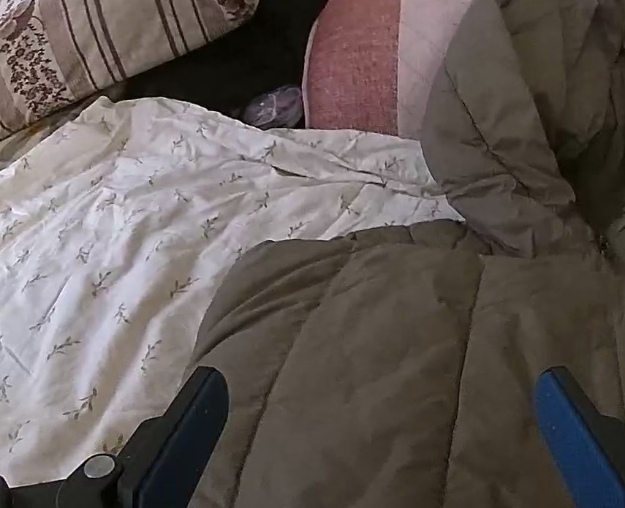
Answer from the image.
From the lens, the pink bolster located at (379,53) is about 16 inches away.
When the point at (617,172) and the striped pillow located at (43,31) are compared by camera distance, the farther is the striped pillow located at (43,31).
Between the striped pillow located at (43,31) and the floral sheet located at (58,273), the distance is 11 inches.
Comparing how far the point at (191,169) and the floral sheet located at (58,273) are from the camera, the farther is the point at (191,169).
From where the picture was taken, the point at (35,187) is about 17 inches away.
